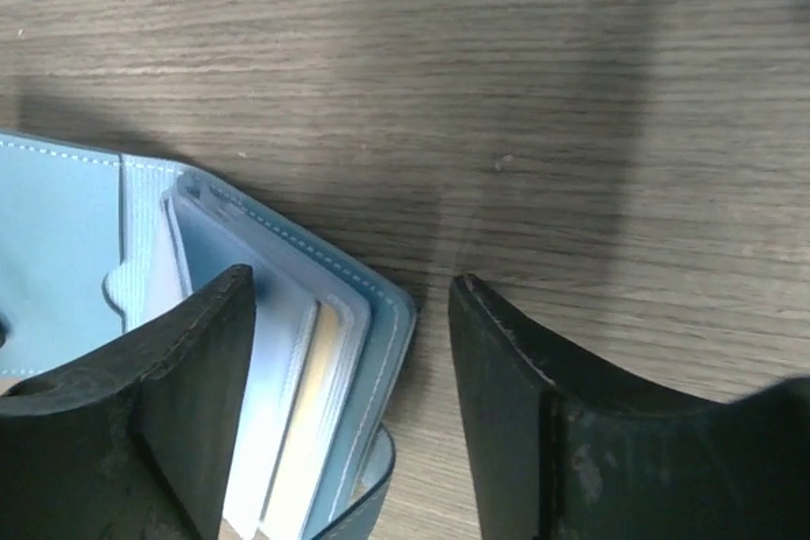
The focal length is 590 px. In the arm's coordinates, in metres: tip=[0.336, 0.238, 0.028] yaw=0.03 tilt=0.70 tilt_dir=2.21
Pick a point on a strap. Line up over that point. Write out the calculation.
Strap: at (378, 461)
Spot straight below the gripper: (351, 281)
Gap right in the image ≈ 0.004 m
Gap up in the image ≈ -0.061 m
Image right, in the arm's axes = (cos(yaw), sin(yaw)) = (cos(0.03), sin(0.03)) = (1.000, 0.030)
Image up, in the arm's axes = (-sin(yaw), cos(yaw)) = (-0.030, 1.000)
Move = gap right * image right + gap up * image up = 0.004 * (1.000, 0.030) + (-0.061) * (-0.030, 1.000) = (0.006, -0.061) m
New position = tip + move = (0.336, 0.238) + (0.006, -0.061) = (0.342, 0.177) m
Distance to move = sqrt(0.006^2 + (-0.061)^2) = 0.061 m
Lined up already (within 0.02 m)? 0.061 >= 0.02, so no
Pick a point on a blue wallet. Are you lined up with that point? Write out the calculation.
Blue wallet: at (89, 232)
Spot straight below the gripper: (351, 281)
Gap right in the image ≈ -0.090 m
Gap up in the image ≈ 0.000 m
Image right, in the arm's axes = (cos(yaw), sin(yaw)) = (cos(0.03), sin(0.03)) = (1.000, 0.030)
Image up, in the arm's axes = (-sin(yaw), cos(yaw)) = (-0.030, 1.000)
Move = gap right * image right + gap up * image up = -0.090 * (1.000, 0.030) + 0.000 * (-0.030, 1.000) = (-0.090, -0.003) m
New position = tip + move = (0.336, 0.238) + (-0.090, -0.003) = (0.246, 0.235) m
Distance to move = sqrt((-0.090)^2 + (-0.003)^2) = 0.090 m
Lined up (within 0.02 m)? 0.090 >= 0.02, so no
